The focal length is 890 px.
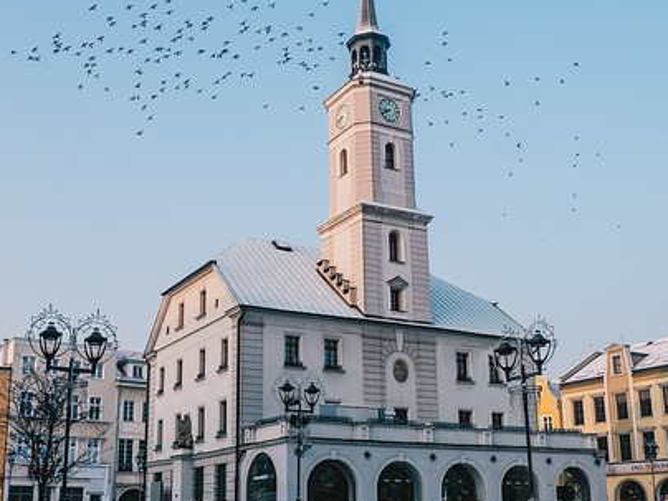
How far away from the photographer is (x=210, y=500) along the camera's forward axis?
43.4 meters

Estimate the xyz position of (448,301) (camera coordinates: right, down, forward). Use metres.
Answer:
(6.79, 3.04, 53.66)

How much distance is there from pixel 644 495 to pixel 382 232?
32502 mm

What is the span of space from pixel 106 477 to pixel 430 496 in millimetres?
33128

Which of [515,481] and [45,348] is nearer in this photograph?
[45,348]

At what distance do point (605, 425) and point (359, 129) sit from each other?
113ft

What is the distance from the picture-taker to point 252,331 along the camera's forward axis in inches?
1701

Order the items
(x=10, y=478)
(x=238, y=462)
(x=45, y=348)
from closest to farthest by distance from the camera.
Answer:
(x=45, y=348) < (x=238, y=462) < (x=10, y=478)

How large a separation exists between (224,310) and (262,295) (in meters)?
2.09

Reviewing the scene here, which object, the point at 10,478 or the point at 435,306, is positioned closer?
the point at 435,306

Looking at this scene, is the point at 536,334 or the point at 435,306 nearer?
the point at 536,334

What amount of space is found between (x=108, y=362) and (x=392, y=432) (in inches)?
1337

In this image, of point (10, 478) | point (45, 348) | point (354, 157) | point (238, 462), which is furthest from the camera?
point (10, 478)

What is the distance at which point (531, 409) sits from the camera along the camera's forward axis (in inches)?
2142

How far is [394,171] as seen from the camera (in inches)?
1985

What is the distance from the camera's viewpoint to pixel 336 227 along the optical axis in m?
50.5

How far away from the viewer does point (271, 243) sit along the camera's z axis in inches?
2044

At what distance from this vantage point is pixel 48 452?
22.1m

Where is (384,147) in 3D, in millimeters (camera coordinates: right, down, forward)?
(2808, -5764, 50190)

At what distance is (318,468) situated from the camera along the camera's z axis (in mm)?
38446

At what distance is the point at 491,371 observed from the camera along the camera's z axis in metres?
50.9

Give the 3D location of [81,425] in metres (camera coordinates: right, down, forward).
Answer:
(-19.06, 13.27, 66.14)

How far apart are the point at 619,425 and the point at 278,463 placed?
130 feet
